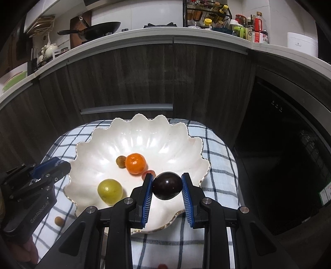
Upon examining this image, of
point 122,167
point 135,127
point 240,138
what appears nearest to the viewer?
point 122,167

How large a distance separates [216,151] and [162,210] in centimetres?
20.0

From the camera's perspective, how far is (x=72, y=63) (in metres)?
0.451

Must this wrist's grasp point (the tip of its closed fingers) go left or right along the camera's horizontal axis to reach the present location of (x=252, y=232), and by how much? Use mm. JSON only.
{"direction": "right", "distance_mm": 44}

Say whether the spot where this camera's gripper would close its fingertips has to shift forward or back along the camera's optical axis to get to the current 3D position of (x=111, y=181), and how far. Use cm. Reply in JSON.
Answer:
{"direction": "forward", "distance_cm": 7.4}

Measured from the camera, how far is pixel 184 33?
0.375m

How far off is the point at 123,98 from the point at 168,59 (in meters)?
0.307

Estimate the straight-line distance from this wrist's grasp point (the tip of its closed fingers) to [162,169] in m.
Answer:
0.149

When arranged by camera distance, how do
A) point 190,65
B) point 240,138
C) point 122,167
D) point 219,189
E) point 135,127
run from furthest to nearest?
point 240,138 > point 190,65 > point 135,127 > point 122,167 > point 219,189

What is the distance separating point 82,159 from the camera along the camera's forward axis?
0.810ft

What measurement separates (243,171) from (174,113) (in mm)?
511

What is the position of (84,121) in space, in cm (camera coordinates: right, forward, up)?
(-55.3, 72.0, 13.8)

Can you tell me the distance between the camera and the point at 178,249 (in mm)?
151

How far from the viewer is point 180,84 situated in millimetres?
562

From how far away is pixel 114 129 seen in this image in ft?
1.039

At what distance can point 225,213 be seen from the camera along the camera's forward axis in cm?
6.2

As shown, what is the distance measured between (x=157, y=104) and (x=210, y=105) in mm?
276

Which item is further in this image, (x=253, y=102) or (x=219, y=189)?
(x=253, y=102)

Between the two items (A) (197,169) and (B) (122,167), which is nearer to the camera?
(A) (197,169)

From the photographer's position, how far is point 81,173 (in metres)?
0.230

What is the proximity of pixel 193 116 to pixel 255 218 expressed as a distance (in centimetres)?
66.0

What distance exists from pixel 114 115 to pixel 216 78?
22.96 inches

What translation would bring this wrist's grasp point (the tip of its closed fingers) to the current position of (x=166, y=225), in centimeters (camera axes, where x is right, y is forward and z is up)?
(-0.1, 0.2, -6.3)

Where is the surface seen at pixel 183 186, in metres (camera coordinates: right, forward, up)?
(0.014, 0.107, -0.039)

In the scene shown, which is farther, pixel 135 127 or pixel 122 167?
pixel 135 127

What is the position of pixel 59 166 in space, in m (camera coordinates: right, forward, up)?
(-0.144, 0.123, -0.033)

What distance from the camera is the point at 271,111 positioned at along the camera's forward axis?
14.68 inches
